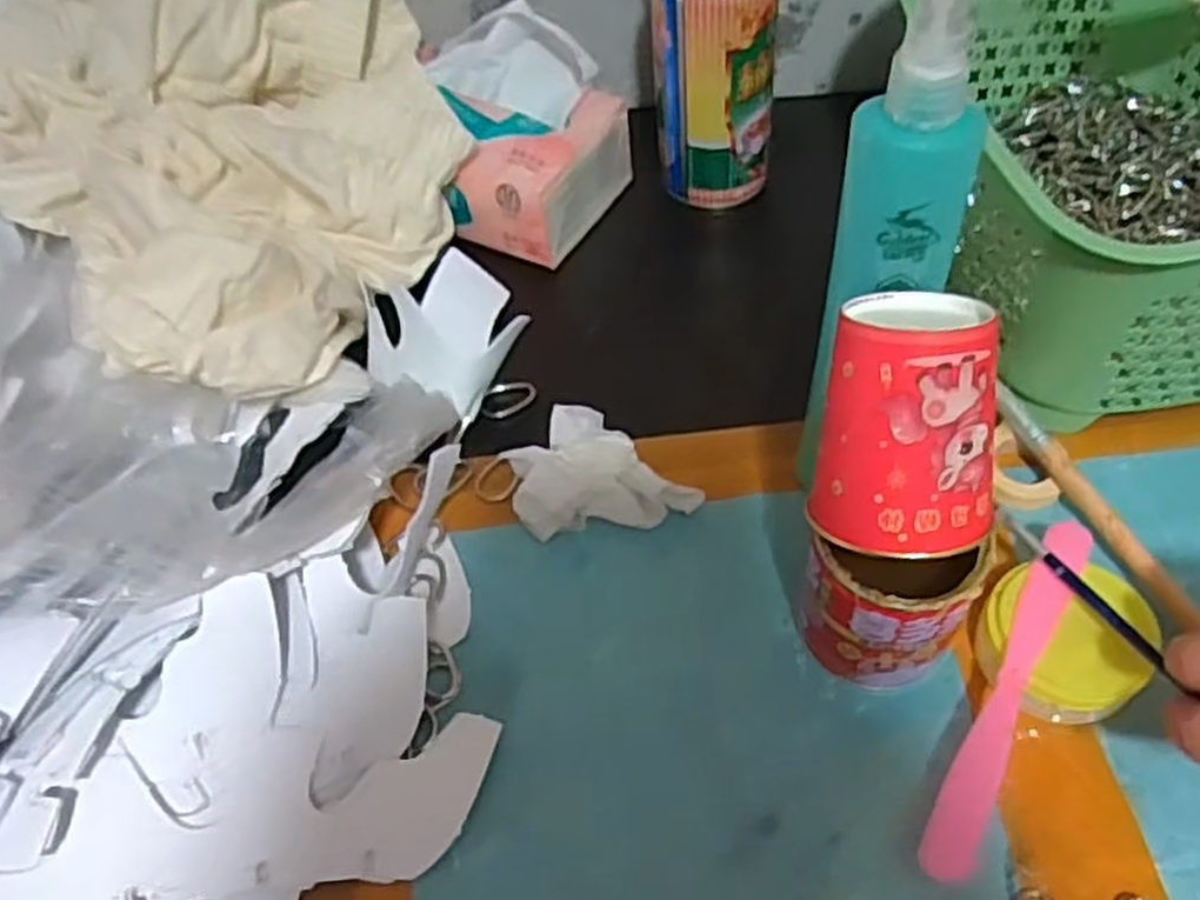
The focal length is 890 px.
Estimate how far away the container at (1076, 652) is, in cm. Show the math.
Edge pixels: (972, 642), (1160, 642)
Real size ≈ 7.7 cm
Size in pixels = 1160 - 972 = 188 px
Distance from the camera = focal length * real size / size in pixels = 890 * 7.7 / 188 = 36.5 cm
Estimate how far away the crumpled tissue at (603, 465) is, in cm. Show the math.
Edge pixels: (512, 494), (703, 494)
Real size ≈ 8.7 cm
Size in pixels = 703 - 512 = 191 px
Distance from the camera = focal length * real size / size in pixels = 890 * 8.7 / 191 = 40.5 cm
